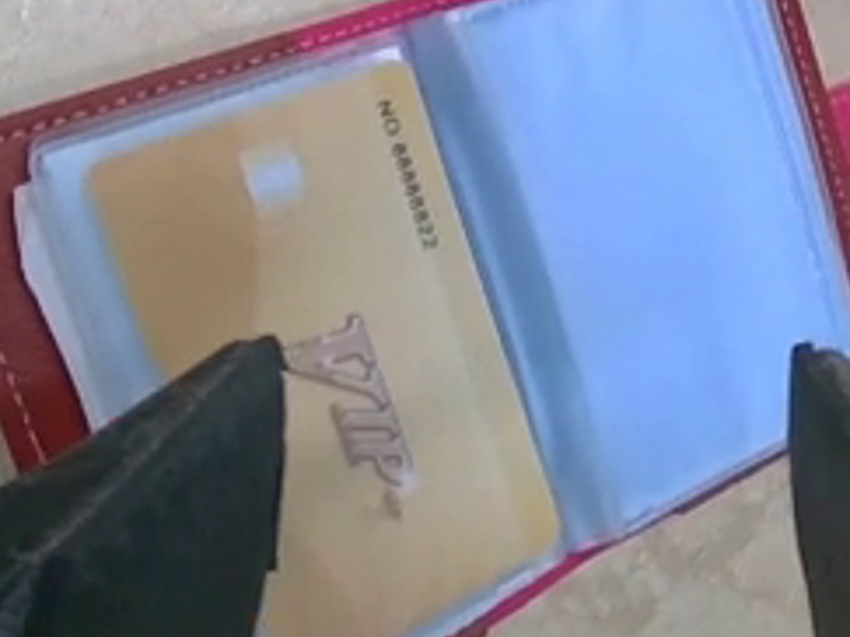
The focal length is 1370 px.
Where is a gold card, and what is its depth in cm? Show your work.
Pixel: (299, 215)
Endpoints: (241, 108), (432, 616)
Size in the image = √((432 − 241)² + (616 − 108)²) = 543 px
Actual size ≈ 8.8 cm
Distance from the camera = focal length × actual size / size in the image = 1370 × 8.8 / 543 = 22.2 cm
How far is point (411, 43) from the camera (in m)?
0.221
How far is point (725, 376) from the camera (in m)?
0.247
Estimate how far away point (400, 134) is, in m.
0.218
